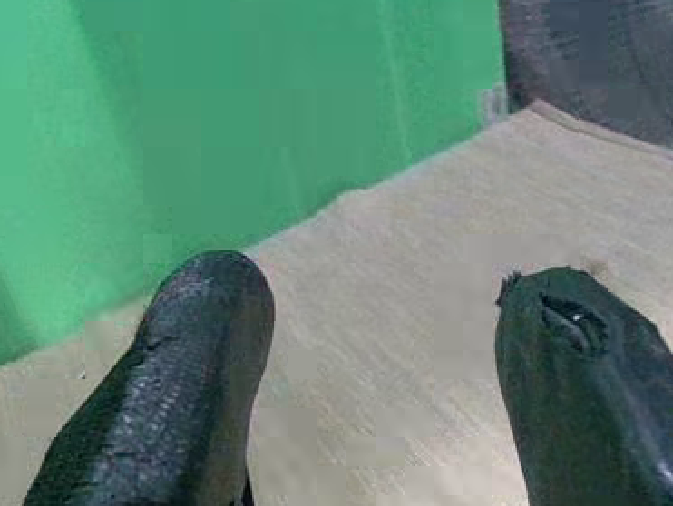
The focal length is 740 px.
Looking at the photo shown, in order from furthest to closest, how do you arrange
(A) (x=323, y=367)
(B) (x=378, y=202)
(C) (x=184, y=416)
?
(B) (x=378, y=202) → (A) (x=323, y=367) → (C) (x=184, y=416)

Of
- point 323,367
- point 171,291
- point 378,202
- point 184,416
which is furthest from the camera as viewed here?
point 378,202

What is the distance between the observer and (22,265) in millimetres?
391

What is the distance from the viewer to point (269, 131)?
437 mm

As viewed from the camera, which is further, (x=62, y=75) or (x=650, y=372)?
(x=62, y=75)

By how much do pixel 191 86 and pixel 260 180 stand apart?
2.79 inches

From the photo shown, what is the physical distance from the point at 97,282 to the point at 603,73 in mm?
413

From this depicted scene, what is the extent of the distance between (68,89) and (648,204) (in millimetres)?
316

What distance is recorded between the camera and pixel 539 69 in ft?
1.864

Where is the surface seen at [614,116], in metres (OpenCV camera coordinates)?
(0.222, -0.109, 0.596)

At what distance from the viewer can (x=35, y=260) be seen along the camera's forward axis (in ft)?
1.291

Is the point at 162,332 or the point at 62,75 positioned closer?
the point at 162,332

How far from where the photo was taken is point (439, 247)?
418mm

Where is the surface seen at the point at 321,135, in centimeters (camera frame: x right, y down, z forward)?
(-0.9, -7.2, 45.5)

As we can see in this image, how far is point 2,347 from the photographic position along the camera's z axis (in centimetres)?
40.0

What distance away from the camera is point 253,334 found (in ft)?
0.288

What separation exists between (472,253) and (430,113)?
0.125 meters

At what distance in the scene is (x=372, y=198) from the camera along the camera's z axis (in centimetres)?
47.4

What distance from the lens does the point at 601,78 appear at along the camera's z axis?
584 mm

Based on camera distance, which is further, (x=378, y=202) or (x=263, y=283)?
(x=378, y=202)

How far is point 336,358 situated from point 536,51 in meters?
0.325

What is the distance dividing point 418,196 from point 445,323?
0.401 ft

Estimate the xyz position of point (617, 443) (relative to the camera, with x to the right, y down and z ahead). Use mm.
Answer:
(24, 17, 66)
